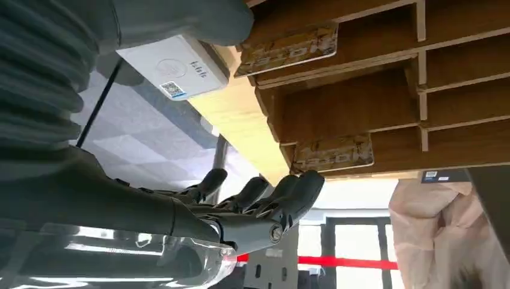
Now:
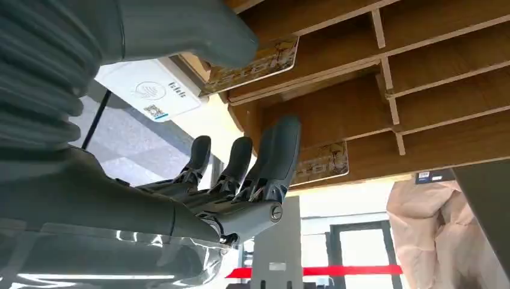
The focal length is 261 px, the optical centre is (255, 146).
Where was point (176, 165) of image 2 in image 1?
[180, 146]
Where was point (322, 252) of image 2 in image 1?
[316, 243]
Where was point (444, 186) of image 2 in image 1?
[449, 188]
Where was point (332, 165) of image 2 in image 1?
[357, 155]
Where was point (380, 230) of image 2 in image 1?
[375, 227]
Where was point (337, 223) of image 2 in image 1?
[334, 216]
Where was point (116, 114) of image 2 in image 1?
[124, 90]
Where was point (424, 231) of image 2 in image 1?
[425, 231]
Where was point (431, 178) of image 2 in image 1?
[438, 178]
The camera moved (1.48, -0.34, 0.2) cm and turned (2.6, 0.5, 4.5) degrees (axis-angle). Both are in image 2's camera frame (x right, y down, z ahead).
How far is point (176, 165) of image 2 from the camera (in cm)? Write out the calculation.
Match in image 1: (180, 146)
Lens distortion: small
Corrected for the turn = (180, 146) rotated by (-2.6, -0.5, -4.5) degrees = (178, 164)
Disparity in x = 178 - 176 = 2 px, too small to triangulate
Estimated depth ≈ 228.3 cm
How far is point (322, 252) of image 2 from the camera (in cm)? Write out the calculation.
Match in image 1: (316, 243)
Lens distortion: small
Corrected for the turn = (316, 243) rotated by (-2.6, -0.5, -4.5) degrees = (323, 251)
Disparity in x = 323 - 322 = 1 px, too small to triangulate
Estimated depth ≈ 323.6 cm
